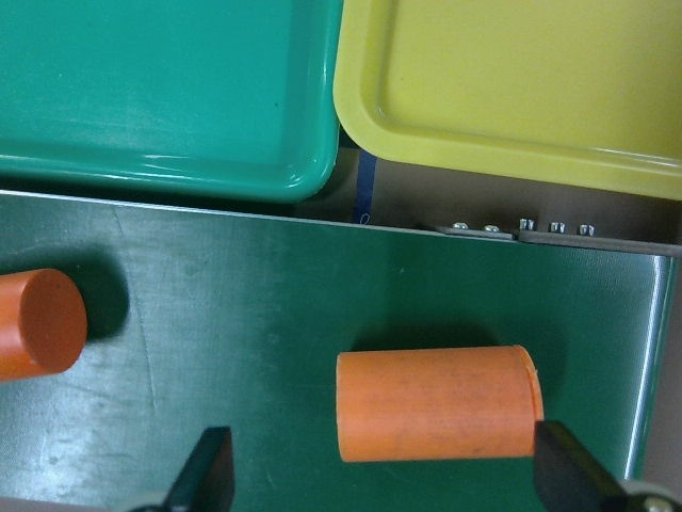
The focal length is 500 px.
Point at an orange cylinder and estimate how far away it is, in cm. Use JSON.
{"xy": [439, 402], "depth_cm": 19.6}
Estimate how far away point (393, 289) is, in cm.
22.8
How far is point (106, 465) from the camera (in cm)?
23.9
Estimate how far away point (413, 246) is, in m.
0.225
